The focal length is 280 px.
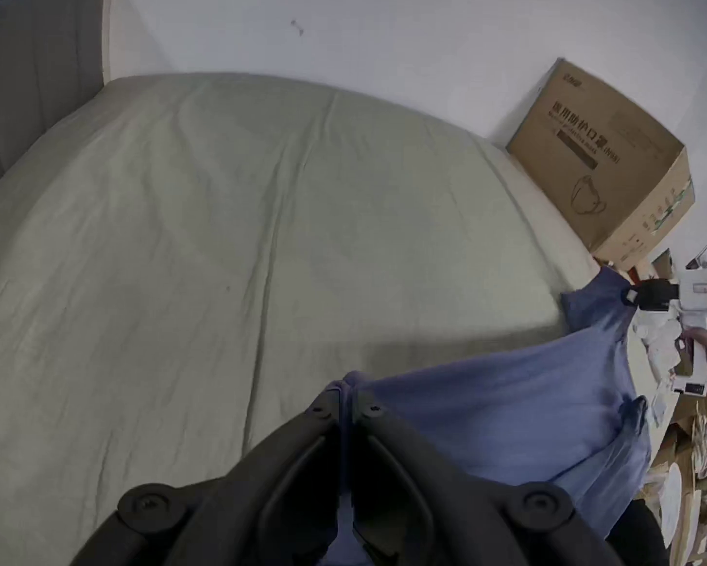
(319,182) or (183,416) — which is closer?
(183,416)

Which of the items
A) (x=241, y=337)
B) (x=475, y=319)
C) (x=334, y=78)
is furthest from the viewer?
(x=334, y=78)

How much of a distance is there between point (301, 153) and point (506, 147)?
3.387ft

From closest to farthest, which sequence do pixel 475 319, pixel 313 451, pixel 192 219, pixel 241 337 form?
pixel 313 451, pixel 241 337, pixel 192 219, pixel 475 319

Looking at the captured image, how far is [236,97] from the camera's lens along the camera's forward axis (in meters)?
0.498

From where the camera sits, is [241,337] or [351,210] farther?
[351,210]

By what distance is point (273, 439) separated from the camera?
0.075 meters

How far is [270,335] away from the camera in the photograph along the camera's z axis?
0.227 meters

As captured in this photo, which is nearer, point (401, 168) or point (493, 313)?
point (493, 313)

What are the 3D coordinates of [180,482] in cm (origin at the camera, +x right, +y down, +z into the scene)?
(-12.0, 14.2, 13.6)

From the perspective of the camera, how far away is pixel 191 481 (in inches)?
5.51

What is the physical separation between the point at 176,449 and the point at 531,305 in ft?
1.539

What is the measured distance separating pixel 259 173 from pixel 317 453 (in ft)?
1.185

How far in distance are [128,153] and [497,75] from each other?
111.6 centimetres

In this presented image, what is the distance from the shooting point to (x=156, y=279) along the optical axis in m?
0.216

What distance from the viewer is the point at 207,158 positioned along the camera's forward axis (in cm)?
33.6

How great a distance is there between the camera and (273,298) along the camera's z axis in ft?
0.814

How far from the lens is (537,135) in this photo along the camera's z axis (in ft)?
2.760

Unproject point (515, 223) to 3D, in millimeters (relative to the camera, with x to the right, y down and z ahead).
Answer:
(349, -126, 525)

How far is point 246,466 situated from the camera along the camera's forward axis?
0.060 meters

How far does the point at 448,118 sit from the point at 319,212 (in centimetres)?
84.6

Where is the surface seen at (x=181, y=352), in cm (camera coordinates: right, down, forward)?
(-13.8, 5.7, 19.0)

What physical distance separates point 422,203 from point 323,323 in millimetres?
281
